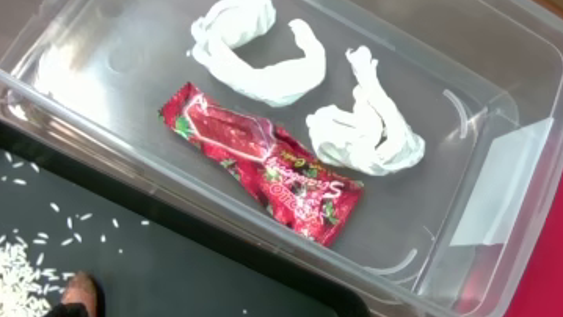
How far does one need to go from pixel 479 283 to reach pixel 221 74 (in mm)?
198

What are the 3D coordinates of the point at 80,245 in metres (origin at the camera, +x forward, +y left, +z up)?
(0.317, 0.117, -0.051)

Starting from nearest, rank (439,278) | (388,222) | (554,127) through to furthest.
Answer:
(554,127), (439,278), (388,222)

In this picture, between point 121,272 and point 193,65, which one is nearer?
point 121,272

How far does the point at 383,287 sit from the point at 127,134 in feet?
0.63

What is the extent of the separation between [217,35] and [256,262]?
0.15m

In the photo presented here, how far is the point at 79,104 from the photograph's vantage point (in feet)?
1.11

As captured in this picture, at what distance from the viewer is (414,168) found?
1.146 feet

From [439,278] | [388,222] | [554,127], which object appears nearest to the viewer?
[554,127]

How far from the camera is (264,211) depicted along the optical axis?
1.082 feet

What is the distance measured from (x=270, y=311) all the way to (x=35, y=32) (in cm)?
23.1

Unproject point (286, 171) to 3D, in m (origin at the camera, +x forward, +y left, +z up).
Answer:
(0.325, -0.004, -0.008)

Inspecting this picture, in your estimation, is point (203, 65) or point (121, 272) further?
point (203, 65)

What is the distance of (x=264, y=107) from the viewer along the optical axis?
1.134 feet

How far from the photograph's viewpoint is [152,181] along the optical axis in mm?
320

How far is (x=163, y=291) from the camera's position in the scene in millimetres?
315

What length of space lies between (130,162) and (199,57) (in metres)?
0.08

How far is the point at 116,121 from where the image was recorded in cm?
33.7

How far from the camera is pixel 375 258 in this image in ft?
1.08

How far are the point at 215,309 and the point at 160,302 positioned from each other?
3.2 cm

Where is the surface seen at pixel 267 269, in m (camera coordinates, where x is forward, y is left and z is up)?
(0.315, 0.008, -0.067)

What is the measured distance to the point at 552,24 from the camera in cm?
27.5
